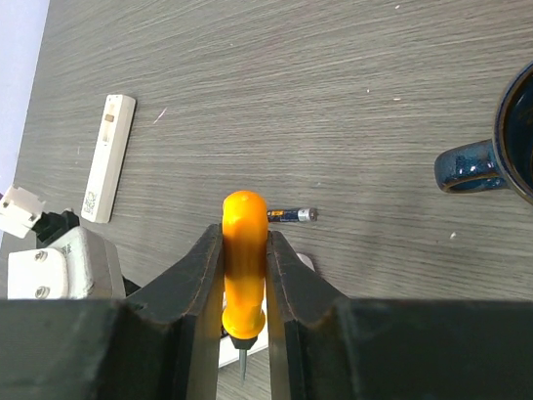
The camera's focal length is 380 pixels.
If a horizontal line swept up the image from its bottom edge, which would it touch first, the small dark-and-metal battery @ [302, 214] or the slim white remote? The small dark-and-metal battery.
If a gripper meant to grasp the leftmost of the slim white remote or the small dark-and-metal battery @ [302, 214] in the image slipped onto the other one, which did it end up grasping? The small dark-and-metal battery.
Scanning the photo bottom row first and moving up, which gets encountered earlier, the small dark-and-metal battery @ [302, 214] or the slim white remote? The small dark-and-metal battery.
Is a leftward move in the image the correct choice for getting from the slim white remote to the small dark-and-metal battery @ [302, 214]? No.
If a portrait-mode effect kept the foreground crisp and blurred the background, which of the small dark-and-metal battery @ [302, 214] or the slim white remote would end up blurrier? The slim white remote.
